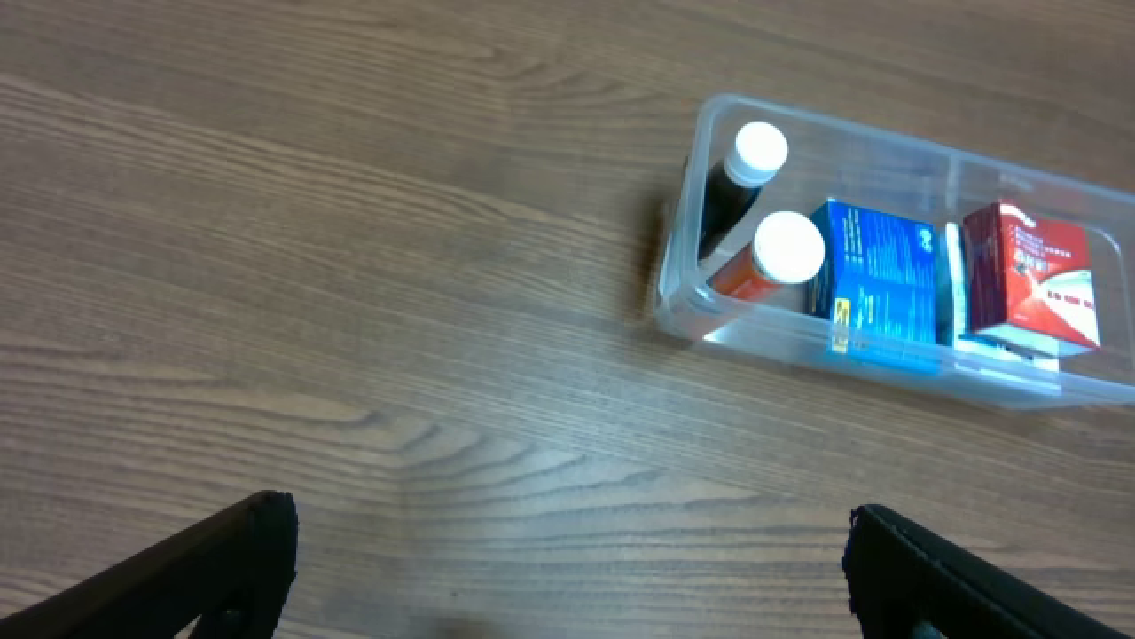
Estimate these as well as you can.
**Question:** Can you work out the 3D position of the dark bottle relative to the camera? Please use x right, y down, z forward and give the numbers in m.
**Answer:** (0.096, -0.082, 0.304)

